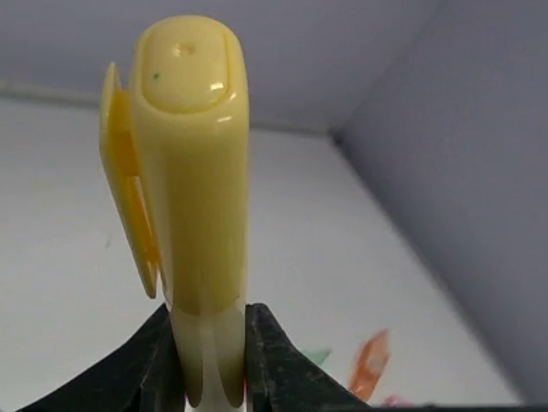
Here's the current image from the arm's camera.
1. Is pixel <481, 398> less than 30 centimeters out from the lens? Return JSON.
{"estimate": false}
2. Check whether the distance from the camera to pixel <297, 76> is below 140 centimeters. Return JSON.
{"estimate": true}
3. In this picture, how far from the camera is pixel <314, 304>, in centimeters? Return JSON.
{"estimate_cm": 59.1}
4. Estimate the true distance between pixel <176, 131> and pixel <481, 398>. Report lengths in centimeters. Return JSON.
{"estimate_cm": 66.3}
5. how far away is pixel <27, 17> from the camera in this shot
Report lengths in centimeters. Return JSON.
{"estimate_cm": 55.8}
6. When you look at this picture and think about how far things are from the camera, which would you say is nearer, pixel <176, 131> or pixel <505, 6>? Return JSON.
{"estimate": "pixel <176, 131>"}
